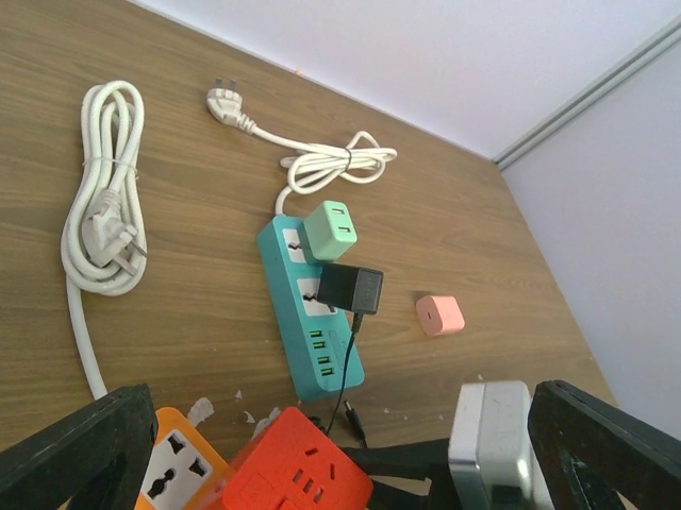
Prompt: Plotting raw top-origin pixel (x, y) centers on a standard y-up chart, which point sits nearer the chart's bottom, the green adapter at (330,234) or the teal power strip?
(1) the green adapter
(2) the teal power strip
Response: (1) the green adapter

Prompt: Calling sorted(objects, key=lambda o: o.y) on pixel coordinates with y pointing down, which is last, the green adapter or the teal power strip?
(1) the teal power strip
(2) the green adapter
Response: (1) the teal power strip

